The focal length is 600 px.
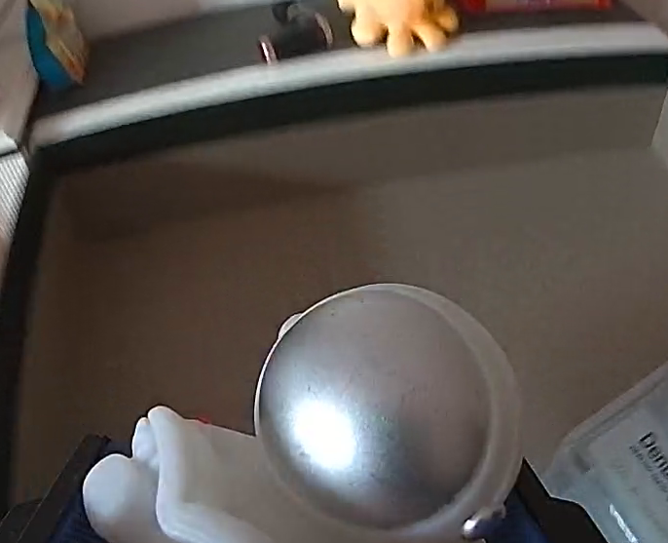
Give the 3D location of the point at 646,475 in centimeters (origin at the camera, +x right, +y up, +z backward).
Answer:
(8.3, -5.2, -13.6)

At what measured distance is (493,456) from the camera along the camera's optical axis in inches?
3.41

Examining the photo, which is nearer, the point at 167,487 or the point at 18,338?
the point at 167,487

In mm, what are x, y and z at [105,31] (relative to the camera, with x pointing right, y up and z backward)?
(-462, 498, -1103)

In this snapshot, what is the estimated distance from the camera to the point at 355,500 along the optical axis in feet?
0.272

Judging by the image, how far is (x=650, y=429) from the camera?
0.144m

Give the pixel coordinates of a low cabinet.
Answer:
[501, 56]

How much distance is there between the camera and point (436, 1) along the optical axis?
0.938m

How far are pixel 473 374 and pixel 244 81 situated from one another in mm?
894

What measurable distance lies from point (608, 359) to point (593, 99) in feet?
0.387

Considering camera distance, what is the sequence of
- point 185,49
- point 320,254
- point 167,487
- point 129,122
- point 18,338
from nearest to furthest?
point 167,487 < point 18,338 < point 129,122 < point 320,254 < point 185,49

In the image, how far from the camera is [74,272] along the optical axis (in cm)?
21.2

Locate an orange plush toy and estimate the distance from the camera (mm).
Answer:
[399,2], 911 mm

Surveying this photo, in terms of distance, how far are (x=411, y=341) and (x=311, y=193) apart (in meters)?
0.163

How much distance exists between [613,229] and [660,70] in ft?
0.266

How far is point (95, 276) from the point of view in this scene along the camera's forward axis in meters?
0.224

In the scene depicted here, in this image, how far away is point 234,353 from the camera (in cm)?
20.5

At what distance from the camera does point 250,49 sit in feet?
3.229

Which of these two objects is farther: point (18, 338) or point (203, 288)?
point (203, 288)
